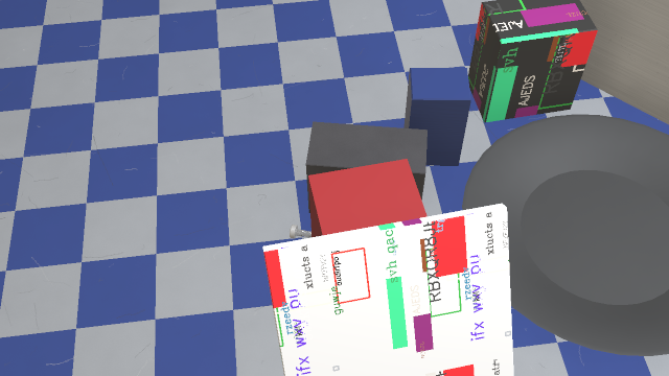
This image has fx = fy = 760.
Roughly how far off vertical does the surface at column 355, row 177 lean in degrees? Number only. 90
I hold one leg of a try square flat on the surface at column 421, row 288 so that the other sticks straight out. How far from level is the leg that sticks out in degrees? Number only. 32
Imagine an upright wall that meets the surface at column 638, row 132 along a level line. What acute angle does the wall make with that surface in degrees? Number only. 72
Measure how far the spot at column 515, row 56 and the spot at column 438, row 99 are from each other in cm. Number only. 7.5
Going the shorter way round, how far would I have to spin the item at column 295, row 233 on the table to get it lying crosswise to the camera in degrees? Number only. 13
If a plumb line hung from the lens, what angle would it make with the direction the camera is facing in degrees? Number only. 37
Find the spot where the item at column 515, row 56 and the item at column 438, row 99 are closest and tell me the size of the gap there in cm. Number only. 2.7
